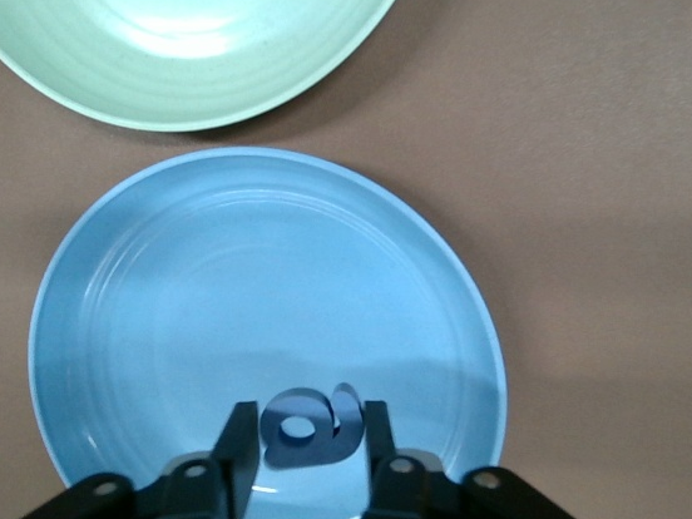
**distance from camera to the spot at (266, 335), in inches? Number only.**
8.7

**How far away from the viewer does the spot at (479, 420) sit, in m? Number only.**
0.199

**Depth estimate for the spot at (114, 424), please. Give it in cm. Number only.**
23.3

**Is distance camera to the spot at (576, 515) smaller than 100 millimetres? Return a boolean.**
false

